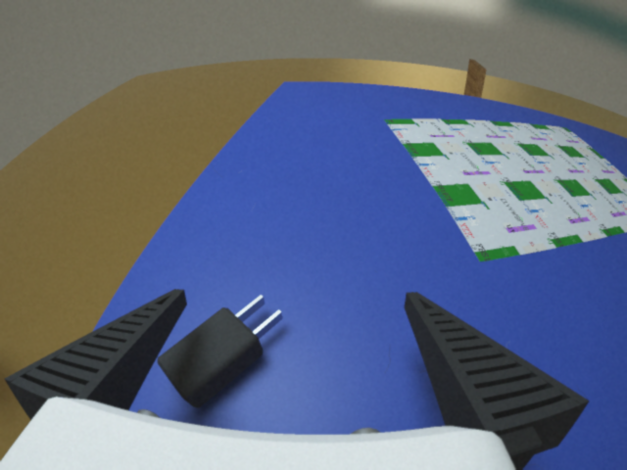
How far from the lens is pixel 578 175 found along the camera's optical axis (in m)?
0.244

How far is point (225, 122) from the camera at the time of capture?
2.430 m

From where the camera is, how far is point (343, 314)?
0.152 m

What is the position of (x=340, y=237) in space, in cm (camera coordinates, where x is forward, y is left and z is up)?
(19.2, -1.6, -0.1)

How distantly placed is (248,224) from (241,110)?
8.977ft

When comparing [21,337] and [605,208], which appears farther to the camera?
[21,337]

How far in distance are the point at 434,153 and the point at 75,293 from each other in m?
1.576

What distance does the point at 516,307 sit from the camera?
0.146 meters

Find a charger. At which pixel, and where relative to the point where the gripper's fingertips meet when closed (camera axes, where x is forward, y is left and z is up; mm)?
(215, 352), offset (1, 33, -23)

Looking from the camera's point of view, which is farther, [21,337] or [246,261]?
[21,337]

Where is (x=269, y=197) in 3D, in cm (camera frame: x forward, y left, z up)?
(22.5, 3.1, 2.7)

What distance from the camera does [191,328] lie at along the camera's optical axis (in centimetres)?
14.7

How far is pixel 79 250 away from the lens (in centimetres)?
139.2

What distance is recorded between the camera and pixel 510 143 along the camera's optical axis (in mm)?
287

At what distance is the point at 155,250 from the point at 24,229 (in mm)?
2381

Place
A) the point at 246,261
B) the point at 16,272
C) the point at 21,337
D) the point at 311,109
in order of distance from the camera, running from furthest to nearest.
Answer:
1. the point at 16,272
2. the point at 21,337
3. the point at 311,109
4. the point at 246,261

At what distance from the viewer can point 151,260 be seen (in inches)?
7.19

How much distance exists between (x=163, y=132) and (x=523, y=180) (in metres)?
2.771
